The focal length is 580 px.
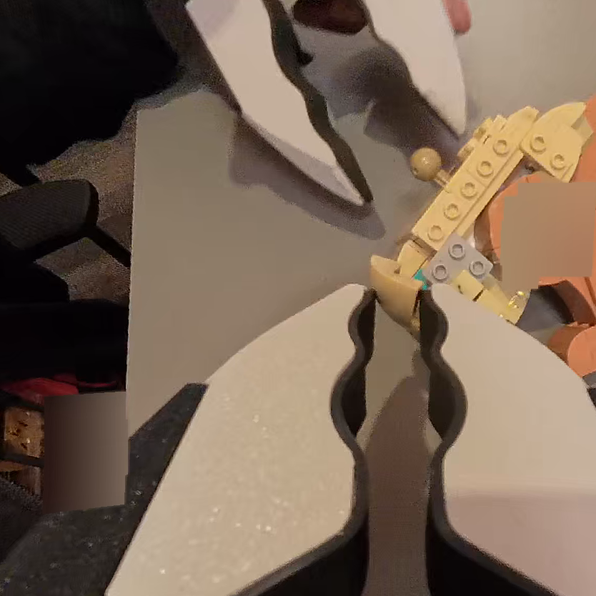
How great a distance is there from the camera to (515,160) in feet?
0.549

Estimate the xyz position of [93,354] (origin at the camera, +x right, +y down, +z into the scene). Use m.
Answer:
(-0.123, 0.038, 0.391)

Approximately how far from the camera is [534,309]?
0.192 m

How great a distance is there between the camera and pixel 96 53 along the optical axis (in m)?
0.341

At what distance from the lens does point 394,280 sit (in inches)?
5.31

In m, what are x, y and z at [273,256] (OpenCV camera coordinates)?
(-0.008, -0.017, 0.265)

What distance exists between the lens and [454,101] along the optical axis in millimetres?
195

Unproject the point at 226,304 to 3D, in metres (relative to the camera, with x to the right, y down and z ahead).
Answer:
(-0.029, 0.004, 0.264)

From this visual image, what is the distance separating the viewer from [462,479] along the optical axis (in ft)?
0.244

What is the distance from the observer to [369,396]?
0.206 m

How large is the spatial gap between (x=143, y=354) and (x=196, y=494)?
200 millimetres

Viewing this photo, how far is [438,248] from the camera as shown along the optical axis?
16.5 cm

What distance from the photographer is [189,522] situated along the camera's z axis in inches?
2.90
